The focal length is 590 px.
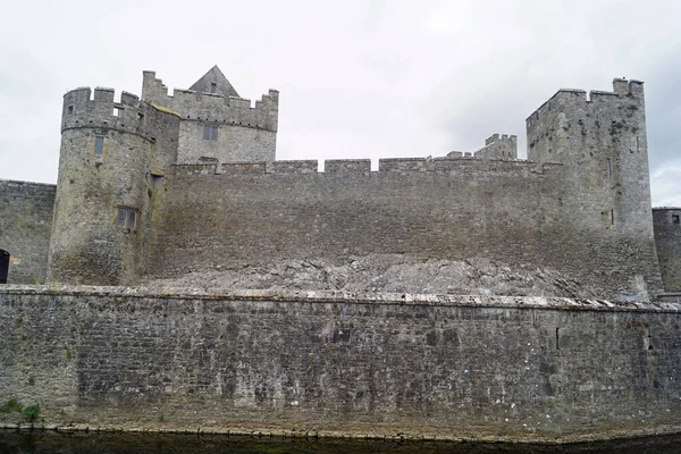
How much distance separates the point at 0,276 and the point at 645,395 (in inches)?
890

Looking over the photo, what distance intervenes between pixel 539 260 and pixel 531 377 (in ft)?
34.3

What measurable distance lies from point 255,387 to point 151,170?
41.2ft

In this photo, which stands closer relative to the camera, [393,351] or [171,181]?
[393,351]

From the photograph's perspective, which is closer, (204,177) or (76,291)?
(76,291)

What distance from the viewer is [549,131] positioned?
2286 centimetres

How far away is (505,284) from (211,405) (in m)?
12.3

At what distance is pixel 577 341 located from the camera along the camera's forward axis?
11547mm

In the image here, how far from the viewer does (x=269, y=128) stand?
31172 millimetres

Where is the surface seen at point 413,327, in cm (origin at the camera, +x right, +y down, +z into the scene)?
(142, 195, 1144)

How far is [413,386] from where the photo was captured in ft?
36.8

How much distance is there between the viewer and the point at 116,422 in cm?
1117

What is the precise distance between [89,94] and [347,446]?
15335mm

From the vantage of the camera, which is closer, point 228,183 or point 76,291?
point 76,291

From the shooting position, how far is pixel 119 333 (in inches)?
455

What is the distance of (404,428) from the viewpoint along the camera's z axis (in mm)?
11016

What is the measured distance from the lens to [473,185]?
2167 cm

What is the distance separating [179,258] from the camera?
21875 millimetres

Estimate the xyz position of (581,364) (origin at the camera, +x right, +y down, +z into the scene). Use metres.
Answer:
(4.69, 2.68, 11.48)

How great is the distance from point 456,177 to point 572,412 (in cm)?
1177

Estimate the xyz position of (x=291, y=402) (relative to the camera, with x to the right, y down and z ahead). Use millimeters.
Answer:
(-936, 3325, 11195)
